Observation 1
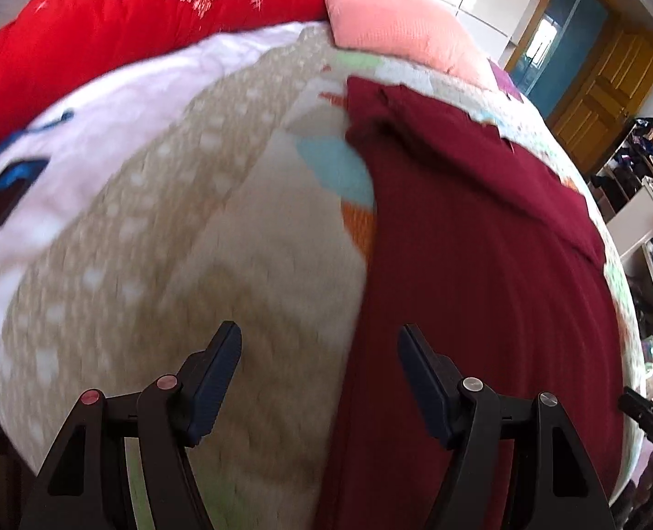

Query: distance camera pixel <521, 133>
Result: 41.4 centimetres from the camera.
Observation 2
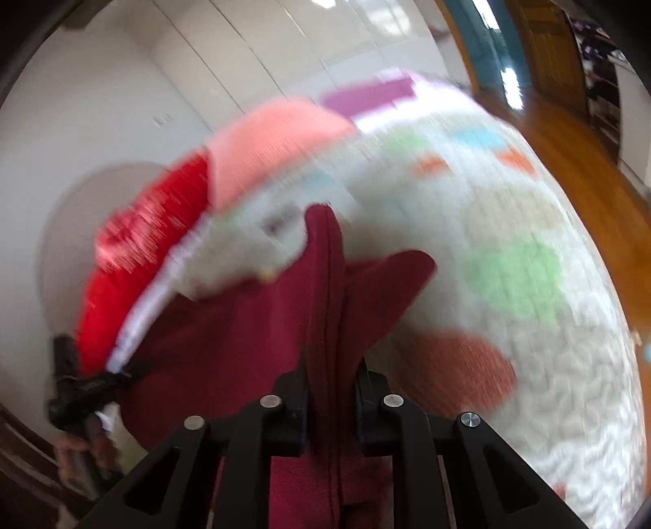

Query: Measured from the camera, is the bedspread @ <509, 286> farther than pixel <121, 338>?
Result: no
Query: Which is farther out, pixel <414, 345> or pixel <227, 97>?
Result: I think pixel <227, 97>.
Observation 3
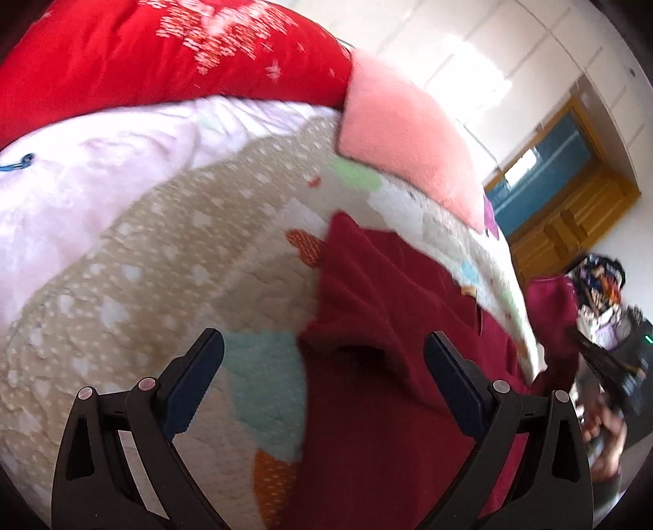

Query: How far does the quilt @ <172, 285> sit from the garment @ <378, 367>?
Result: About 14.7 centimetres.
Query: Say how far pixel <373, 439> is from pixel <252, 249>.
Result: Roughly 16.3 centimetres.
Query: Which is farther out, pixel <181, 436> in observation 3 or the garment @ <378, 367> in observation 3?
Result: The garment @ <378, 367> in observation 3 is more distant.
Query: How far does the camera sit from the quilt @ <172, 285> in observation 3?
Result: 13.5 centimetres, roughly.
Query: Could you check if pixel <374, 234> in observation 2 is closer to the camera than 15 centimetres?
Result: no
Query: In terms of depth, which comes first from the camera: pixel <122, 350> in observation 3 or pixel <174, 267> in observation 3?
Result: I'd say pixel <122, 350> in observation 3.
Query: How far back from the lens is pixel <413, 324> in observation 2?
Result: Maybe 18.3 centimetres.
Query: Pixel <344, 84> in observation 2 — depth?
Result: 142.0 centimetres.
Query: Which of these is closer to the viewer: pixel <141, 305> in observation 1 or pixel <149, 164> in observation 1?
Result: Pixel <141, 305> in observation 1 is closer.
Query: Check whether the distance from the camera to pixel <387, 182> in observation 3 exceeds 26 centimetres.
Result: yes
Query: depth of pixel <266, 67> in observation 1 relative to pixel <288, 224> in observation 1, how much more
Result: Roughly 11.9 centimetres farther from the camera.
